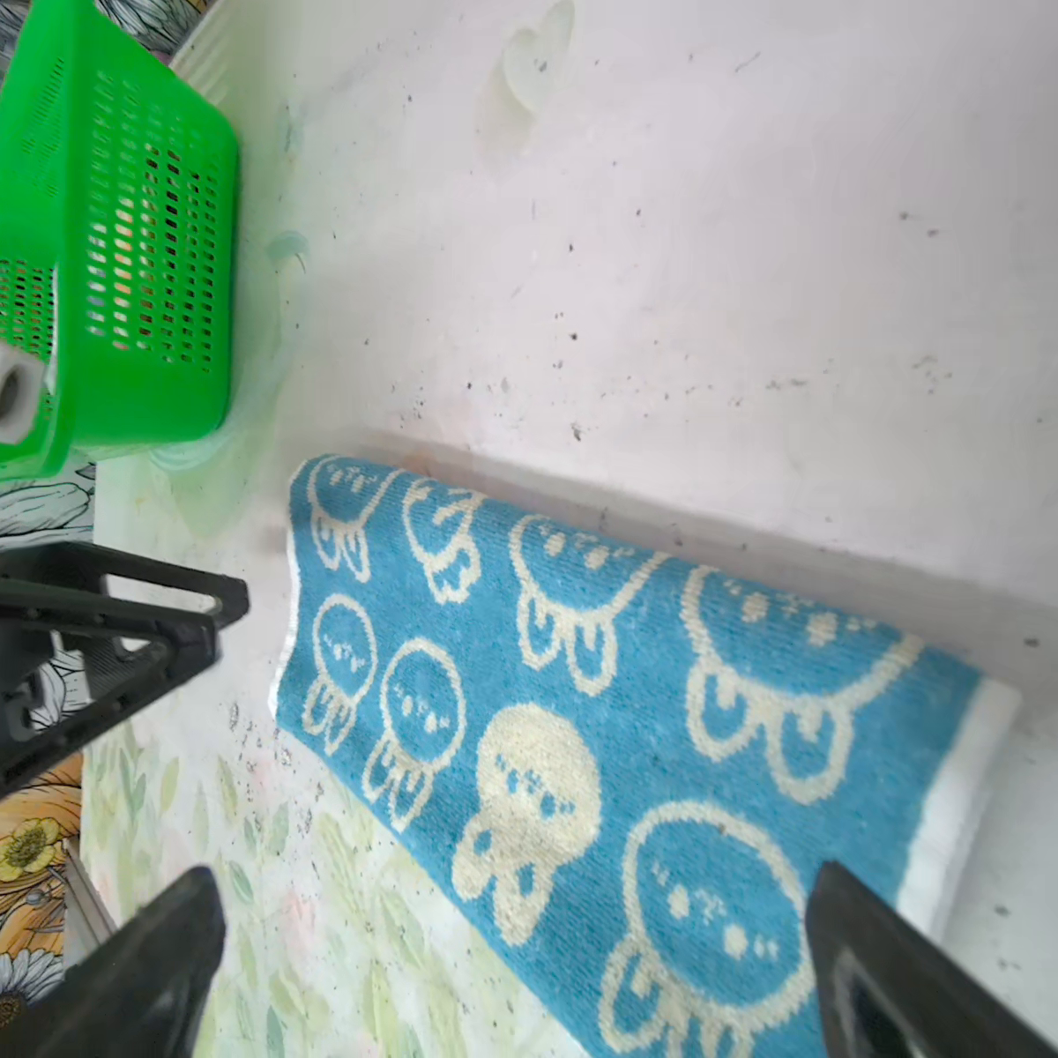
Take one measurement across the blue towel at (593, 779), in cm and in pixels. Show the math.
Actual size ≈ 12.4 cm
Edge pixels: (527, 983), (666, 555)
Size in the image = √((666 − 527)² + (983 − 555)²) = 450 px
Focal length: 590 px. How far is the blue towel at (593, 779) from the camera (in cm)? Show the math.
Depth = focal length × actual size / size in the image = 590 × 12.4 / 450 = 16.3 cm
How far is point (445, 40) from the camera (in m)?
0.25
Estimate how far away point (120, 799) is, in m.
0.54
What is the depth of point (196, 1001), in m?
0.09
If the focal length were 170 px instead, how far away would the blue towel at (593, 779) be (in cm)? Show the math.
Depth = focal length × actual size / size in the image = 170 × 12.4 / 450 = 4.7 cm
